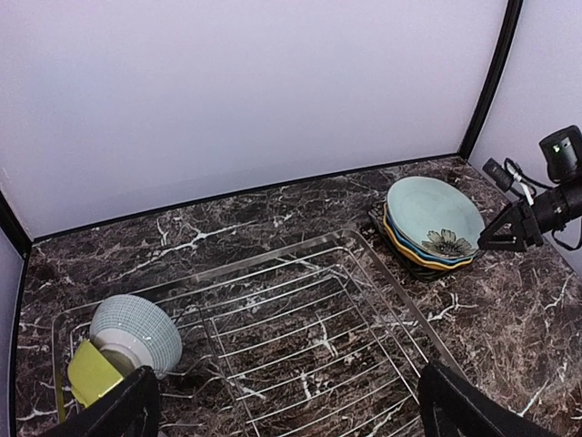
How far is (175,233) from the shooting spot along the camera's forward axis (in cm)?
53.3

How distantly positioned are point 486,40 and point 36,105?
992 millimetres

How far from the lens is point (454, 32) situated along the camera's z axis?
0.556 meters

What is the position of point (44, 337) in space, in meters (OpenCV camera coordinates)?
(-0.369, 0.181, 0.359)

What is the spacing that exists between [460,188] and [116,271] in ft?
2.525

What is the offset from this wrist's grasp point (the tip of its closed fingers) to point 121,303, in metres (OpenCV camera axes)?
(-0.171, 0.033, 0.194)

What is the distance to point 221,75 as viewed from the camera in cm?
47.2

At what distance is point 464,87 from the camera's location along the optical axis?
2.244 ft

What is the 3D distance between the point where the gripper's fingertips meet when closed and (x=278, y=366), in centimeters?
31.7

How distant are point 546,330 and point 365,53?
62.9cm

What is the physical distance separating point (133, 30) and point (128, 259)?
36.8 cm

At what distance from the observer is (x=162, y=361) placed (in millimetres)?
282

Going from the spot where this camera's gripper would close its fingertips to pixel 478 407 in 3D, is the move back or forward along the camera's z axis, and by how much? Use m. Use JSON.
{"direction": "back", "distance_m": 0.035}

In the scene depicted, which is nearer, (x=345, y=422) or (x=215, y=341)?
(x=345, y=422)

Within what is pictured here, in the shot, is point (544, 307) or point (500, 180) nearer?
point (500, 180)

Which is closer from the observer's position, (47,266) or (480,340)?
(480,340)

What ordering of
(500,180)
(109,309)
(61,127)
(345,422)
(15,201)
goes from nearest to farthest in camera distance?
(109,309)
(345,422)
(500,180)
(61,127)
(15,201)

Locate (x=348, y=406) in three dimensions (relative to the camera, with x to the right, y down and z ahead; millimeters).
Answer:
(82, 235, 340)

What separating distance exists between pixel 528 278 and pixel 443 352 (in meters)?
0.293

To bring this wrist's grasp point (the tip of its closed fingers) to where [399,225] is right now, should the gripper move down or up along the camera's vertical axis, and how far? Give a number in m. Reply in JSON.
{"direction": "up", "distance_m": 0.045}

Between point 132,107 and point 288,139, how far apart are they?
306mm

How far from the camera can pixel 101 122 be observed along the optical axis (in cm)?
44.0

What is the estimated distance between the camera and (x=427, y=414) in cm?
8.1

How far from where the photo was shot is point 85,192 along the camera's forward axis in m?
0.509

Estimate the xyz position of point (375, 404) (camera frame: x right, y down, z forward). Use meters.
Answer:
(0.117, 0.237, 0.341)

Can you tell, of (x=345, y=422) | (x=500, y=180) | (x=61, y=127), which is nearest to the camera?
(x=345, y=422)

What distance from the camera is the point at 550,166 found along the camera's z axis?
321 millimetres
